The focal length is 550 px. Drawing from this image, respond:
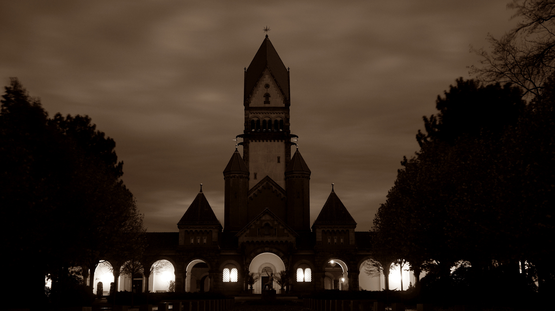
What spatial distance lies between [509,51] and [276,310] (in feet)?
90.8

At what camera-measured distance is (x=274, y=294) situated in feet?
187

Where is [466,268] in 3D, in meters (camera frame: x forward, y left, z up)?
(37.06, -12.82, -7.64)

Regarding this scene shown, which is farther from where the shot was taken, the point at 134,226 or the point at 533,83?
the point at 134,226

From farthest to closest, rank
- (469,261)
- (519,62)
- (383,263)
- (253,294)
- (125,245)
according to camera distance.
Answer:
(253,294) > (383,263) > (125,245) > (469,261) > (519,62)

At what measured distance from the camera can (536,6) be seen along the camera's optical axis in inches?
724

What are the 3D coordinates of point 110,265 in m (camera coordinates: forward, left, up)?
(76.88, 23.48, -15.49)

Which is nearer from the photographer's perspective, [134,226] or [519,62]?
[519,62]

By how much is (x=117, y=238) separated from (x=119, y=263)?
40.8ft

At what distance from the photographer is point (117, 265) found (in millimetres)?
54250

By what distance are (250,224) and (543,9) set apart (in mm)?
64184

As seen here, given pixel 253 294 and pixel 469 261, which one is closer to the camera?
pixel 469 261

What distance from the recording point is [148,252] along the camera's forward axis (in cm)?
7281

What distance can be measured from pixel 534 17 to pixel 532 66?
1.85 meters

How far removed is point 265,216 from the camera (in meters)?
79.6

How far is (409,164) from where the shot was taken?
42.9 m

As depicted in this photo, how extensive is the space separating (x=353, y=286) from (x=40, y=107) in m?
59.1

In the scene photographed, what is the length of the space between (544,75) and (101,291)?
2703 inches

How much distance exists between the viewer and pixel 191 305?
2692 cm

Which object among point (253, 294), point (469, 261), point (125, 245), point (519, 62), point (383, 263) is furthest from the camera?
point (253, 294)

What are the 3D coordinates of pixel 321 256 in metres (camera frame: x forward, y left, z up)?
(79.75, -6.38, -14.76)

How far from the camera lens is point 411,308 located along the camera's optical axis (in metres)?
40.2

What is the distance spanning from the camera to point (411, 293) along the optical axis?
43125 mm
